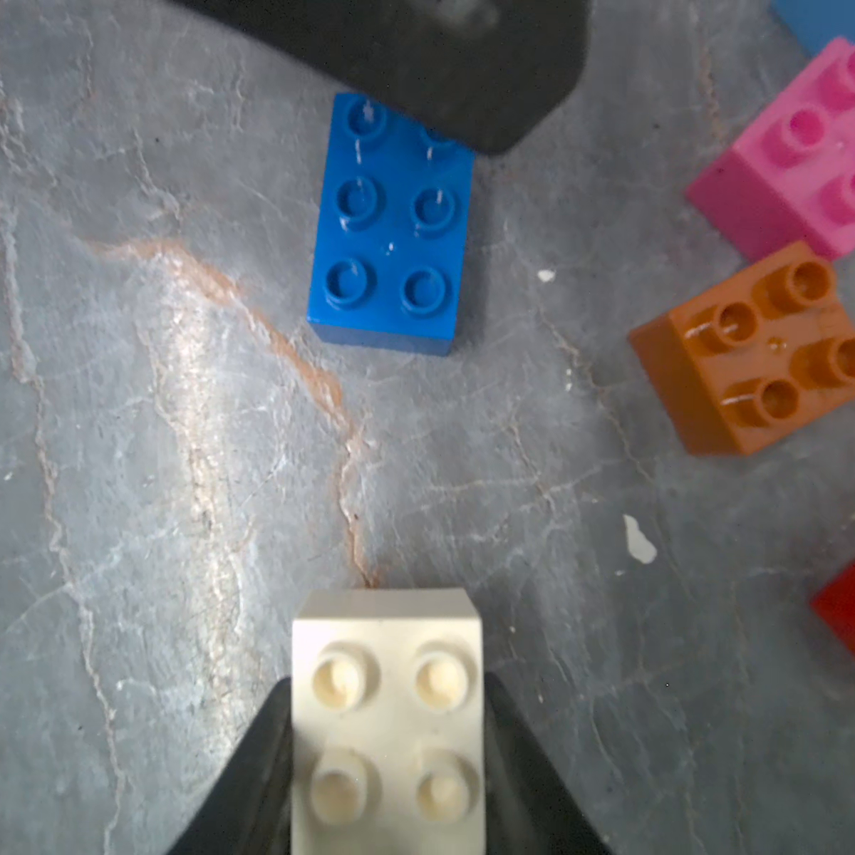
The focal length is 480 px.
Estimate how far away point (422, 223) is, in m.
0.098
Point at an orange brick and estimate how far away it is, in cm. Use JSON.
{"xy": [757, 358], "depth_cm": 9.7}
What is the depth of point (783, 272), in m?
0.095
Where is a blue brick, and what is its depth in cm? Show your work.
Pixel: (400, 173)
Endpoints: (319, 216), (465, 232)
Apparent span = √((465 - 319)² + (232 - 216)²) = 147 px
True span ≈ 3.1 cm
Distance from the camera = focal length · true span / apparent span = 480 · 3.1 / 147 = 10.1 cm
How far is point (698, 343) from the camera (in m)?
0.098
